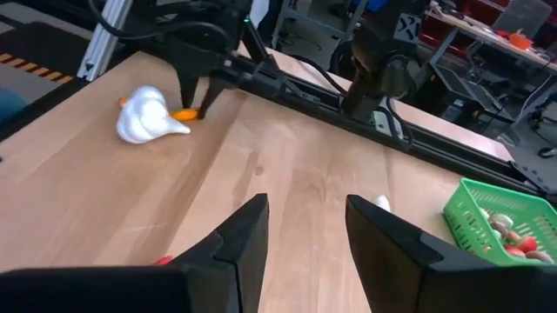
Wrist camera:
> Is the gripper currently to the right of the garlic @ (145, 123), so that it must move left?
yep
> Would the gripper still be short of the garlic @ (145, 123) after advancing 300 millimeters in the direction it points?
nope
